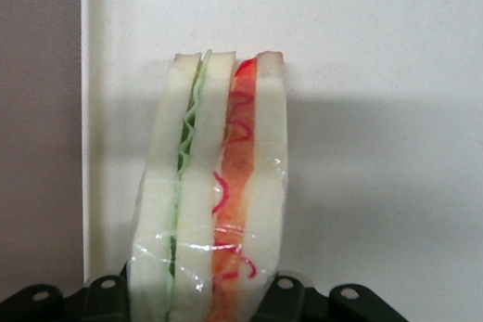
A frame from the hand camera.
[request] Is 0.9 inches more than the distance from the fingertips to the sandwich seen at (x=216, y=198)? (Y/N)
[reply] N
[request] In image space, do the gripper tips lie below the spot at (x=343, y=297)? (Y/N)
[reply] N
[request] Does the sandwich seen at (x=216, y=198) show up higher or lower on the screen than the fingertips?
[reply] higher
